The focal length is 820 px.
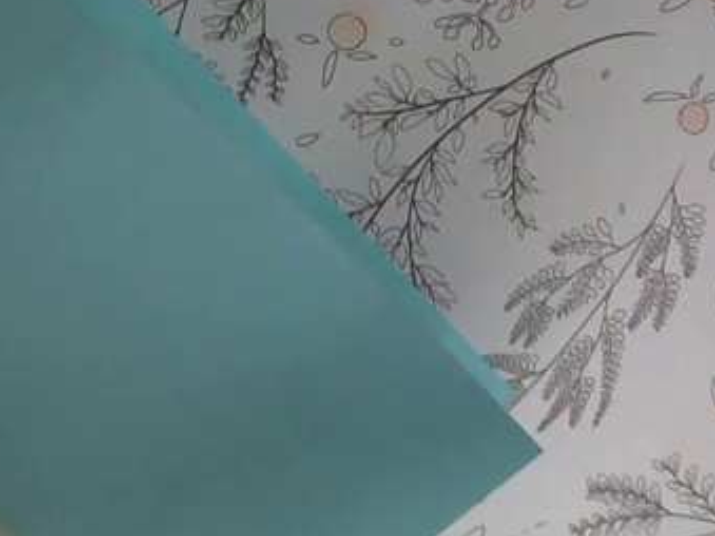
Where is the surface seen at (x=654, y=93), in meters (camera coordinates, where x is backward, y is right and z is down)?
(-0.204, 0.076, -0.044)

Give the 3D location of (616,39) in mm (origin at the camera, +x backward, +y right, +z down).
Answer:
(-205, 66, -58)

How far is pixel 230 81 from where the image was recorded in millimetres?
194

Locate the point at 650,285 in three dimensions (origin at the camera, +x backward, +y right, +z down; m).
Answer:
(-0.197, 0.073, 0.004)

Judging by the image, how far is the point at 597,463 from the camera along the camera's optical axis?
19.0 centimetres

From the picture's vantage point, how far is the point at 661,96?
20.4 cm

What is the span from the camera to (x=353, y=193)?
7.61 inches

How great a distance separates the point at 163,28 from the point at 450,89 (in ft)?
0.220

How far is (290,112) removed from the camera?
19.4 centimetres

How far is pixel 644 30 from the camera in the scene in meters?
0.206

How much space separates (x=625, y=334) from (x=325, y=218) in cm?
7.8

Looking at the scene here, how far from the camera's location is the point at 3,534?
0.581 feet

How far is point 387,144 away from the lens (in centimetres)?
19.6

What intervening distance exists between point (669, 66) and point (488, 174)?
5.7 cm

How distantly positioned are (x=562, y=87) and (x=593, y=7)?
2.3 cm

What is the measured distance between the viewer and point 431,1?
201 mm

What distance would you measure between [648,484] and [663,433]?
13 millimetres

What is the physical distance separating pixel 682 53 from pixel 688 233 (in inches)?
1.84
